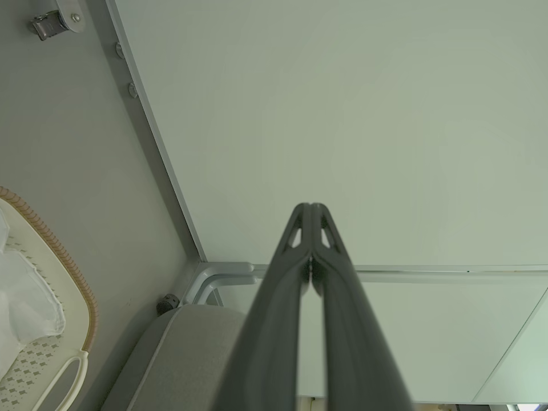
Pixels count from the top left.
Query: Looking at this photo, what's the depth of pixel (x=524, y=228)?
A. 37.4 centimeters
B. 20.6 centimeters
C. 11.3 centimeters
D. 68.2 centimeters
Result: D.
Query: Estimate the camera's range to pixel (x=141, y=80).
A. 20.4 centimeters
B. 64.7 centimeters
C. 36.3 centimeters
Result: B.
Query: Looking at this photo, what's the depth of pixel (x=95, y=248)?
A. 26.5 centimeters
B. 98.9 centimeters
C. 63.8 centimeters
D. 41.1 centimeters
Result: C.
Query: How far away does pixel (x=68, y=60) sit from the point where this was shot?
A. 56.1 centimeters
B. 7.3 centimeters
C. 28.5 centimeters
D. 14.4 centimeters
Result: A.
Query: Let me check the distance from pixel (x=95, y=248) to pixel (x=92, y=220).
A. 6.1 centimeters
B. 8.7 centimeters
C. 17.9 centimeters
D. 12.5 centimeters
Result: A.
